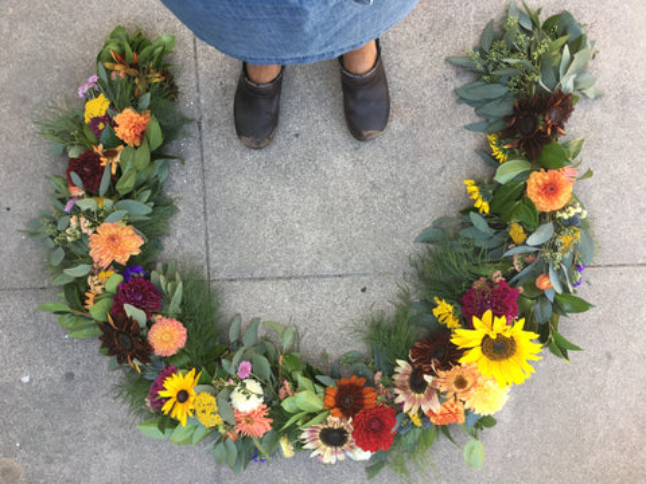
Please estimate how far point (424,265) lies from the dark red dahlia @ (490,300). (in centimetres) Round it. 21 cm
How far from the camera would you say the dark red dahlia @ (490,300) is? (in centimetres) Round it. 144 cm
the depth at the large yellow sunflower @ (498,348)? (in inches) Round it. 56 in
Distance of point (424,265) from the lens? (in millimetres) 1596 mm
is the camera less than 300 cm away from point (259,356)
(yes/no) yes
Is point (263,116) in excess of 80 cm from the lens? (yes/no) yes
